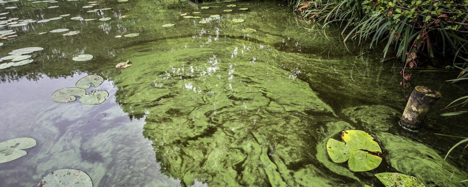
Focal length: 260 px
1. In the real world which is larger: the lily pad cluster at 82,92 or the lily pad at 355,150?
A. the lily pad
B. the lily pad cluster
B
2. how far the lily pad at 355,150 from the algae-covered pipe at 418,107
A. 77.2 cm
B. 162.8 cm
C. 36.6 cm
D. 343.7 cm
C
3. How much is the width of the algae-covered pipe?
A. 22.1 cm
B. 4.8 cm
C. 10.3 cm
D. 2.2 cm
C
